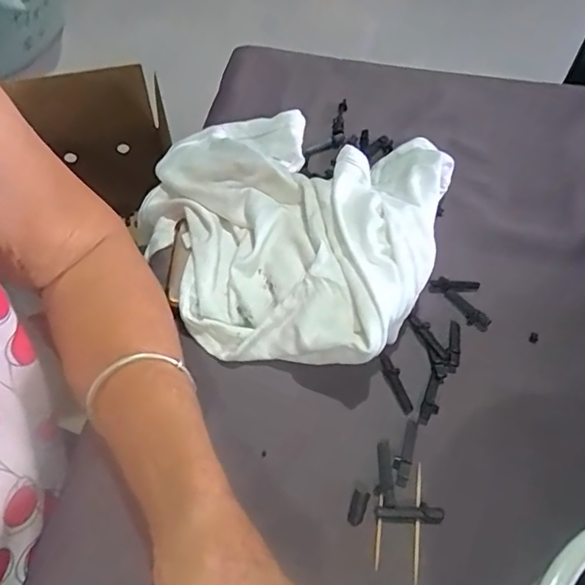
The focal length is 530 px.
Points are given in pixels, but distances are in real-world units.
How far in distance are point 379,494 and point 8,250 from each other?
0.767ft

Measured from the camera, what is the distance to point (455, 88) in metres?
0.491

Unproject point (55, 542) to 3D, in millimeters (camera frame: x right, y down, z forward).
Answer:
(-122, 129, 275)

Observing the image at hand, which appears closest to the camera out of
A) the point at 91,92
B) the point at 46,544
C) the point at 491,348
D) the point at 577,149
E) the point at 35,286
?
the point at 46,544

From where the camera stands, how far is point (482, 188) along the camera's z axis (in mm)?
425

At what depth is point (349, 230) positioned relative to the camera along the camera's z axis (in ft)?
1.076

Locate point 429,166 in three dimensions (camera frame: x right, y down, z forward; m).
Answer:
(0.095, -0.088, 0.373)

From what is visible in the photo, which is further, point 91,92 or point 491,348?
point 91,92

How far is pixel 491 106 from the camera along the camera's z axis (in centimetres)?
47.6

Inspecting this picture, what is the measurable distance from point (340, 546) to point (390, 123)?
1.106 feet

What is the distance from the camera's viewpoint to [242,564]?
216mm

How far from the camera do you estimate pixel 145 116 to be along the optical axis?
896 millimetres

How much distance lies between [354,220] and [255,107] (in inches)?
7.56

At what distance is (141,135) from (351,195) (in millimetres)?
681

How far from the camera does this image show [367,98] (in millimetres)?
478

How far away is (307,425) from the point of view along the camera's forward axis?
315 millimetres

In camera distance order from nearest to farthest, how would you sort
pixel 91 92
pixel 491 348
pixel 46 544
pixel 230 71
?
pixel 46 544
pixel 491 348
pixel 230 71
pixel 91 92

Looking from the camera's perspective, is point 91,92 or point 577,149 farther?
point 91,92

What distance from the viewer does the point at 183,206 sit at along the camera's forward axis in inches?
15.26

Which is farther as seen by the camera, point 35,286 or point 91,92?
point 91,92

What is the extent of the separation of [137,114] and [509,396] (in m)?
0.784

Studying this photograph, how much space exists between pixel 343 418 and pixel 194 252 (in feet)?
0.484

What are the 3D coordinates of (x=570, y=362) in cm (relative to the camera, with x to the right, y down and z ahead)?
(17.4, 4.4, 33.5)
